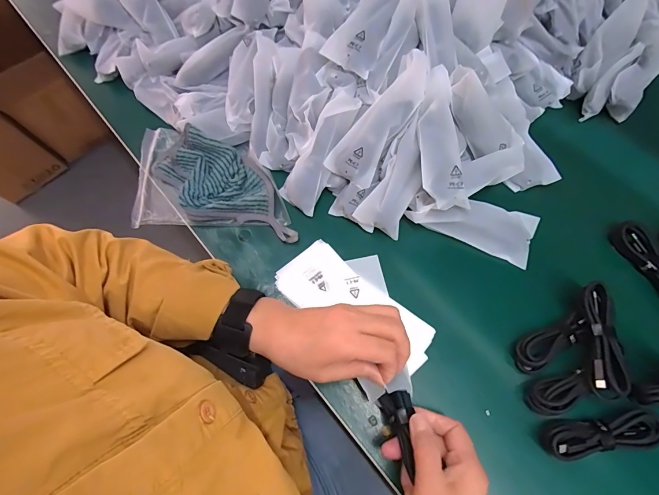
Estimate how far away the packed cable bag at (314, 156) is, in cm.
41.9
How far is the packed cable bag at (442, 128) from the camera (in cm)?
37.4
